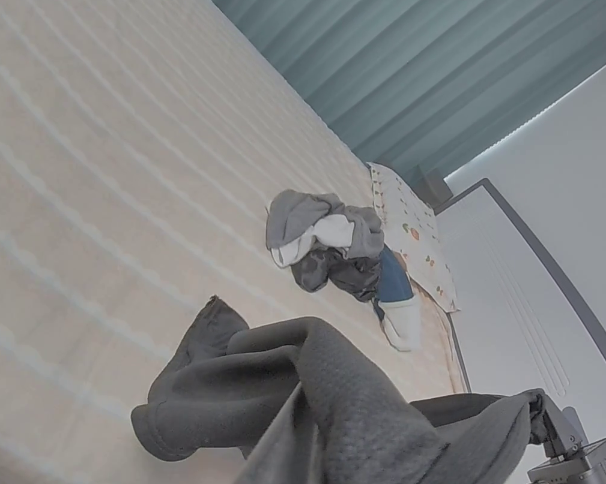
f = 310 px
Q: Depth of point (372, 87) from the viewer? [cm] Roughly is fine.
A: about 156 cm
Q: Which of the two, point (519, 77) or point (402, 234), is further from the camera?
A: point (519, 77)
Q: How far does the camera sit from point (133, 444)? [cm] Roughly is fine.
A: about 25 cm
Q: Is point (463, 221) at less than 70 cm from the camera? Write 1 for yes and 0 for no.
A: 0
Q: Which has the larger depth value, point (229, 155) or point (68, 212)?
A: point (229, 155)
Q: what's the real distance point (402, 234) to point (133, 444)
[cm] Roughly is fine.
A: about 92 cm
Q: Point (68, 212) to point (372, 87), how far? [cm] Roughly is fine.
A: about 162 cm
